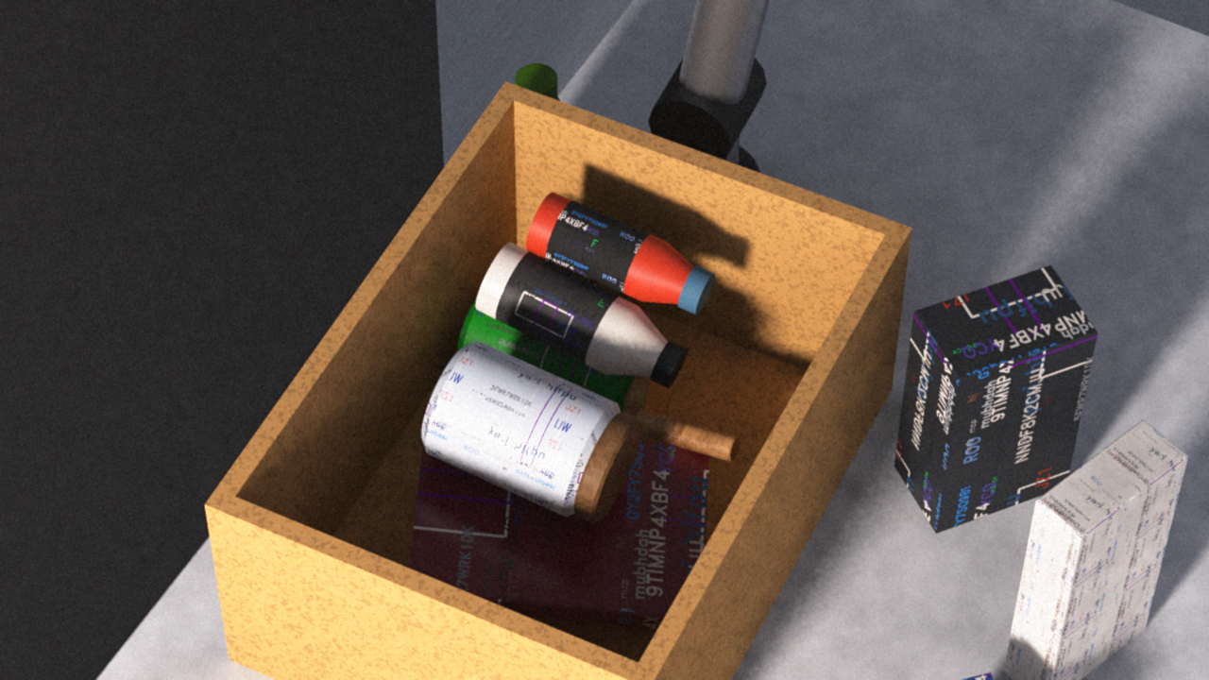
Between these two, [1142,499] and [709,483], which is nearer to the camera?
[1142,499]

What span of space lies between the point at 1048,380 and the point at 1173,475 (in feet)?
0.441

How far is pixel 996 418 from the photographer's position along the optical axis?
2.011 metres

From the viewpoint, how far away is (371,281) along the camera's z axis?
78.81 inches

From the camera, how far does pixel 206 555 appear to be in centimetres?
207.1

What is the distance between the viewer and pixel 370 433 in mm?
2076

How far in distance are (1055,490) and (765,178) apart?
319 millimetres

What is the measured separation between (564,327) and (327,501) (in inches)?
7.63

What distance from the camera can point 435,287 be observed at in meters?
2.093

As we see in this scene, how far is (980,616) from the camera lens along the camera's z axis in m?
2.044

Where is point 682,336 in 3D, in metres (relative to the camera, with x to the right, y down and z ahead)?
(0.055, -0.002, 2.191)

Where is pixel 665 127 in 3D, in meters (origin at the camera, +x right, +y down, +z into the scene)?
(0.043, -0.149, 2.175)

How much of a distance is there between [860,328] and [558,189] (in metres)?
0.269

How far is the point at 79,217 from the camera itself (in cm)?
240.9

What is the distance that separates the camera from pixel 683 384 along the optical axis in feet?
7.097

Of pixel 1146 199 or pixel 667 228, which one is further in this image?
pixel 1146 199

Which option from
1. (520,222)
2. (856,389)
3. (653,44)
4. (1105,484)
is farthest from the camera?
(653,44)
